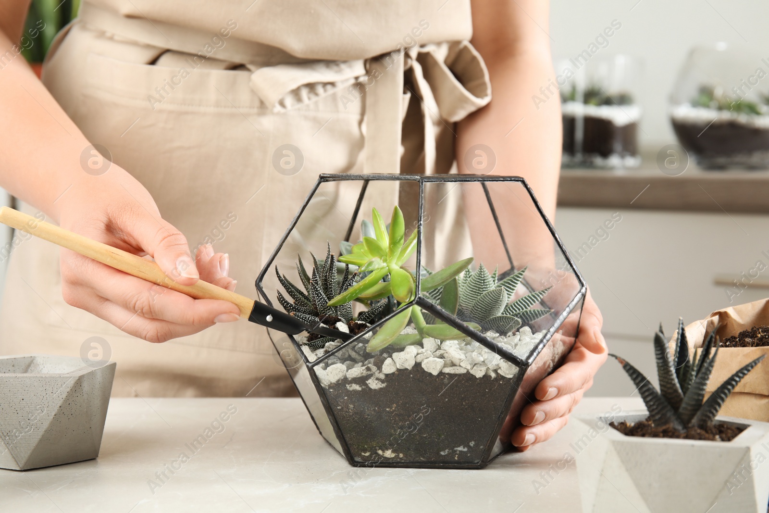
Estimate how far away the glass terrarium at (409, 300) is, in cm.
121.4
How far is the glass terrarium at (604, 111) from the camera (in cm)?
304.9
